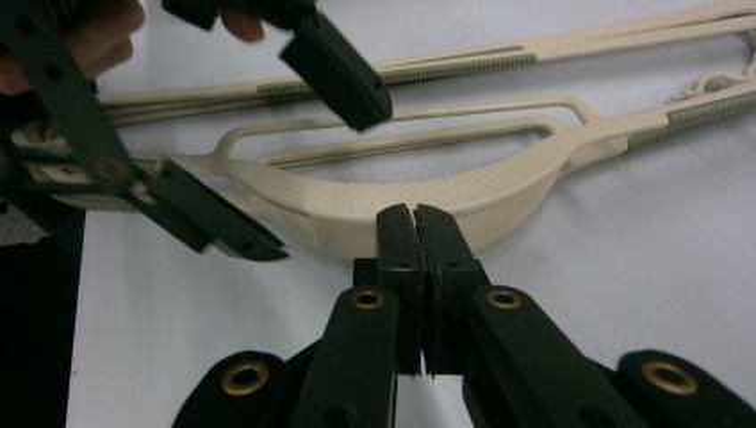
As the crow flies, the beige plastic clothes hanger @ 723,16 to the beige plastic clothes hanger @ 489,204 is 0.217 m.
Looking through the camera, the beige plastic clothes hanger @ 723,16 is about 0.224 m away.
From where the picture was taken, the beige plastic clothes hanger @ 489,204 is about 0.131 m away.
